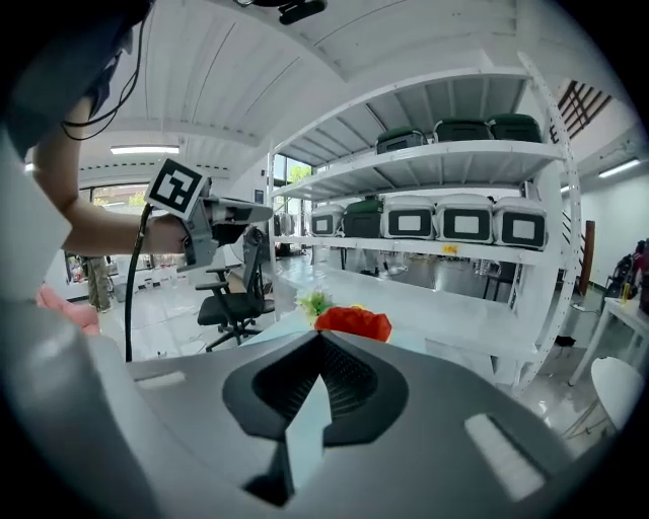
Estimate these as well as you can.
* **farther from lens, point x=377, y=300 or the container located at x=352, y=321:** Point x=377, y=300
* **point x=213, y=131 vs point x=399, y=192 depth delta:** 0.583 metres
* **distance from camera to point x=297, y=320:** 0.693 metres
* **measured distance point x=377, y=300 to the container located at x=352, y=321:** 0.556 metres
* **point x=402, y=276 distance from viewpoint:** 2.658 metres
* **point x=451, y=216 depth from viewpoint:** 0.605 metres
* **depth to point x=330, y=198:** 1.575 metres
